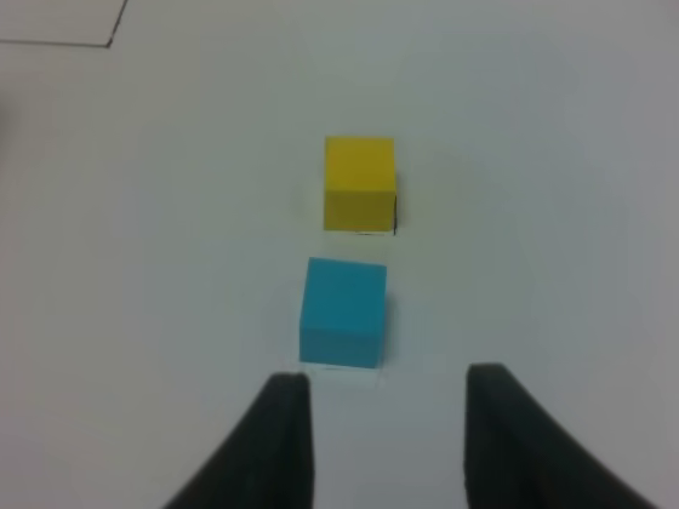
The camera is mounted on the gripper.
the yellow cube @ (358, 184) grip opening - 40 mm
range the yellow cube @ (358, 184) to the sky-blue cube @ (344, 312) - 81 mm
